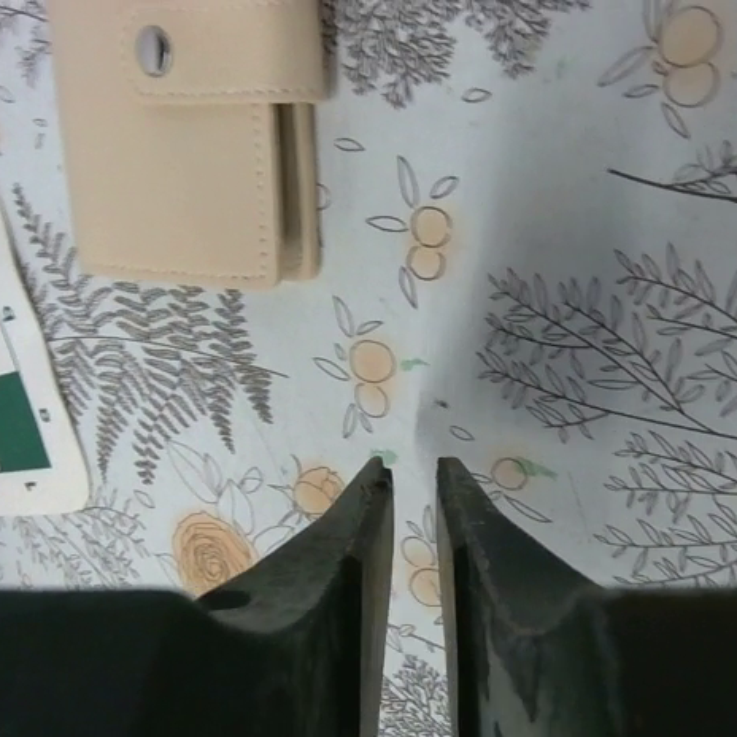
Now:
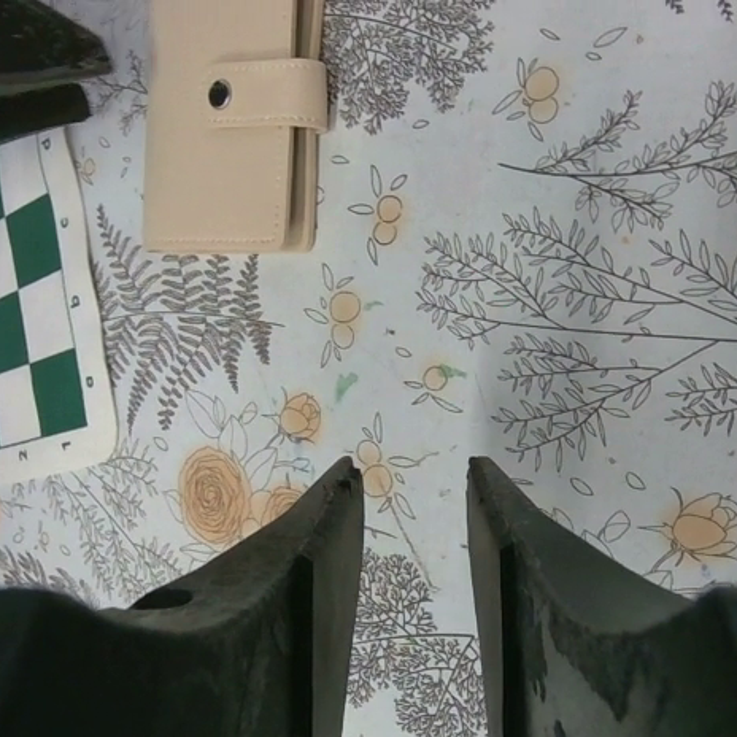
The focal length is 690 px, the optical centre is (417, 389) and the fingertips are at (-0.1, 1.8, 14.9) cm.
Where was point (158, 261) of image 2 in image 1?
[104, 277]
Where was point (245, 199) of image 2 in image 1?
[213, 213]
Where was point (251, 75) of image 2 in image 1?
[200, 20]
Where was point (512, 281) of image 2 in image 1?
[629, 355]
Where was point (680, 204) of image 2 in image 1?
out of view
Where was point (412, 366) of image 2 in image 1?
[475, 453]
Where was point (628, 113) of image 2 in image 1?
out of view
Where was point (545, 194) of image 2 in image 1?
[689, 226]
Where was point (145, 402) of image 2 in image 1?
[117, 448]
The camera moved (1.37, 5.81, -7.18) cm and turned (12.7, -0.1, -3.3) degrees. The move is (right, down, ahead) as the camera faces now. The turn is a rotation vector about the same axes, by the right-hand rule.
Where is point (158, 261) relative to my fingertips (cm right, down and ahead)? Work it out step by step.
Same point in image 1: (104, 277)
Lens distortion: small
Corrected for the turn = (104, 277) rotated by (-12.7, 0.1, 3.3) degrees = (112, 413)
Shift in y = 413 - 261 = 152 px
Pixels from centre = 413 - 389 = 24 px
Depth = (focal length × move down - pixels from centre × move ahead) / shift = (690 × 5.81 - 24 × (-7.18)) / 152 = (4008.9 - (-172.32)) / 152 = 4181.22 / 152 = 27.5 cm
Right of the camera = (x - centre x) × depth / focal length = (158 - 417) × 27.5 / 690 = -10.3 cm
Down from the camera = (y - centre y) × depth / focal length = (261 - 389) × 27.5 / 690 = -5.1 cm
From the fingertips = (right, down, depth) - fingertips = (-10.3, -5.1, 27.5) - (-0.1, 1.8, 14.9) = (-10.2, -6.9, 12.6) cm
Between the fingers? no
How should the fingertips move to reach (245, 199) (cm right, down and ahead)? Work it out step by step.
Same point in image 1: (213, 213)
Lens distortion: small
Corrected for the turn = (213, 213) rotated by (-12.7, 0.1, 3.3) degrees = (227, 359)
Shift in y = 359 - 199 = 160 px
Pixels from centre = 359 - 389 = -30 px
Depth = (focal length × move down - pixels from centre × move ahead) / shift = (690 × 5.81 - (-30) × (-7.18)) / 160 = (4008.9 - 215.4) / 160 = 3793.5 / 160 = 23.7 cm
Right of the camera = (x - centre x) × depth / focal length = (245 - 417) × 23.7 / 690 = -5.9 cm
Down from the camera = (y - centre y) × depth / focal length = (199 - 389) × 23.7 / 690 = -6.5 cm
From the fingertips = (right, down, depth) - fingertips = (-5.9, -6.5, 23.7) - (-0.1, 1.8, 14.9) = (-5.8, -8.3, 8.8) cm
Between the fingers? no
